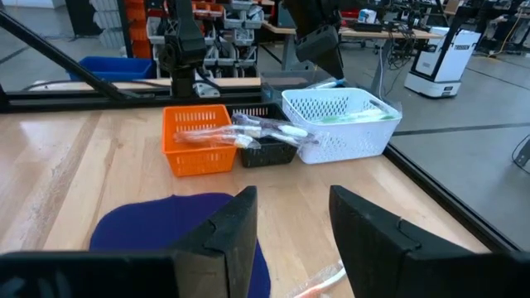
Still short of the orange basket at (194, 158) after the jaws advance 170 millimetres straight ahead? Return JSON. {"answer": true}
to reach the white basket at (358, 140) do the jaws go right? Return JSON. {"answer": true}
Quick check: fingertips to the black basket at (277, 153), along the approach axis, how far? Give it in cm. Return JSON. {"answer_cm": 31}
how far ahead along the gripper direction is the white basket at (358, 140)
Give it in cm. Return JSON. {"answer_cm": 35}
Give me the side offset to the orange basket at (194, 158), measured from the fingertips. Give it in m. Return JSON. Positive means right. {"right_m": -0.12}
